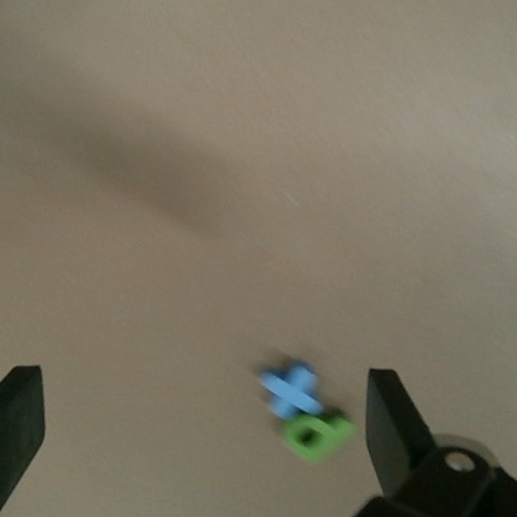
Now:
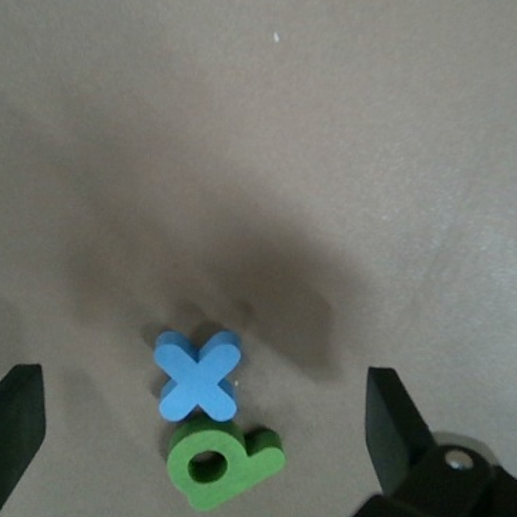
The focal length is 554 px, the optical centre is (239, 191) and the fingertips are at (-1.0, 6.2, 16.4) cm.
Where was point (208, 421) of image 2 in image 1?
[303, 412]
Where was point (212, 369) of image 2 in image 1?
[298, 385]
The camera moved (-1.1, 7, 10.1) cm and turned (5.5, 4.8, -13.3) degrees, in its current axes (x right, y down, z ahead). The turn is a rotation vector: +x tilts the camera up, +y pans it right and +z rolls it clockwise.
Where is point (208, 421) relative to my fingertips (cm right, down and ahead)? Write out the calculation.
Match in image 1: (303, 412)
Lens distortion: small
Without the rotation = (303, 412) rotated by (-5.5, -4.8, 13.3) degrees = (198, 479)
Disparity in y = 479 - 421 = 58 px
Pixels from centre = 479 - 191 = 288 px
Depth = (focal length × move down - pixels from centre × move ahead) / disparity = (554 × 7 - 288 × 10.1) / 58 = (3878 - 2908.8) / 58 = 969.2 / 58 = 16.7 cm
Right of the camera = (x - centre x) × depth / focal length = (208 - 239) × 16.7 / 554 = -0.9 cm
Down from the camera = (y - centre y) × depth / focal length = (421 - 191) × 16.7 / 554 = 6.9 cm
From the fingertips = (right, down, depth) - fingertips = (-0.9, 6.9, 16.7) - (-1.0, 6.2, 16.4) = (0.1, 0.7, 0.3) cm
Between the fingers? yes
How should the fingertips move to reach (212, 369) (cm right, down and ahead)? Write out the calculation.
Match in image 1: (298, 385)
Lens distortion: small
Without the rotation = (298, 385) rotated by (-5.5, -4.8, 13.3) degrees = (199, 449)
Disparity in y = 449 - 369 = 80 px
Pixels from centre = 449 - 191 = 258 px
Depth = (focal length × move down - pixels from centre × move ahead) / disparity = (554 × 7 - 258 × 10.1) / 80 = (3878 - 2605.8) / 80 = 1272.2 / 80 = 15.9 cm
Right of the camera = (x - centre x) × depth / focal length = (212 - 239) × 15.9 / 554 = -0.8 cm
Down from the camera = (y - centre y) × depth / focal length = (369 - 191) × 15.9 / 554 = 5.1 cm
From the fingertips = (right, down, depth) - fingertips = (-0.8, 5.1, 15.9) - (-1.0, 6.2, 16.4) = (0.2, -1.1, -0.5) cm
Between the fingers? maybe
